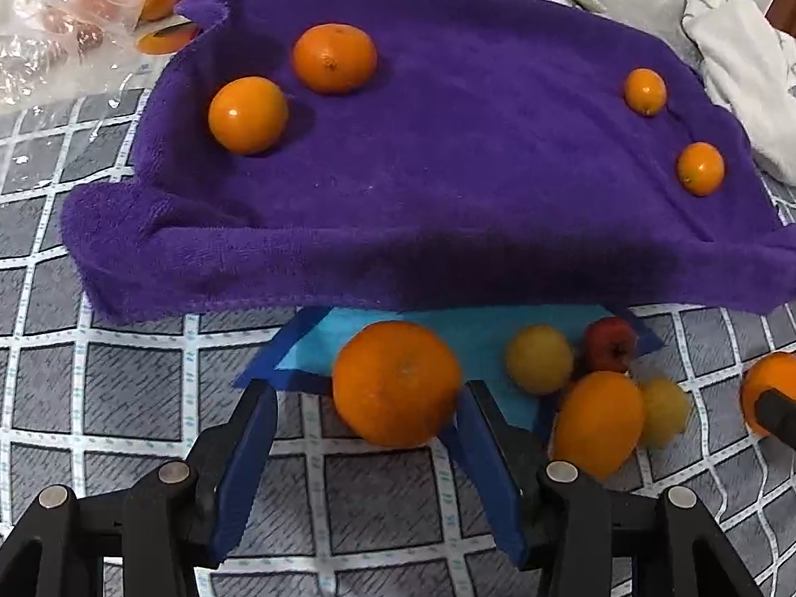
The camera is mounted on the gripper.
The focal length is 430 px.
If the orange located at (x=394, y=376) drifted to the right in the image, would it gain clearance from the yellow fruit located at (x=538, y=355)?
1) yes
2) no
2
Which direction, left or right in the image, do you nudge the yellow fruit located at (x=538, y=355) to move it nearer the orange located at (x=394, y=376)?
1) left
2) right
1
